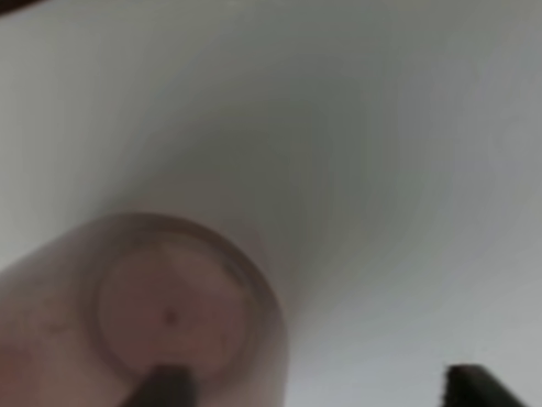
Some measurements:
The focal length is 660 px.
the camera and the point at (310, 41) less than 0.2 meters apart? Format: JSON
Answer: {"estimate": true}
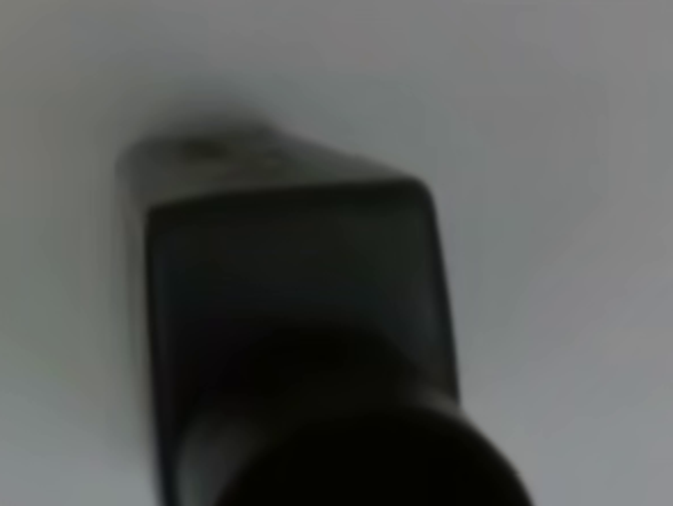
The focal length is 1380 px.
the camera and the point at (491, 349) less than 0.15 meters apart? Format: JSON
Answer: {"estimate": false}
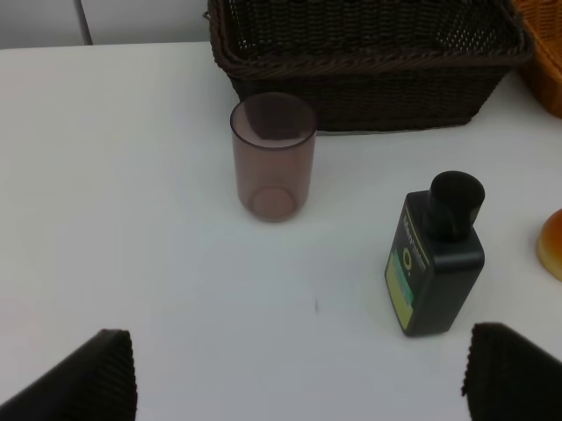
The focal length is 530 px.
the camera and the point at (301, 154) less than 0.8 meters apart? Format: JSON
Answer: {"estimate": true}
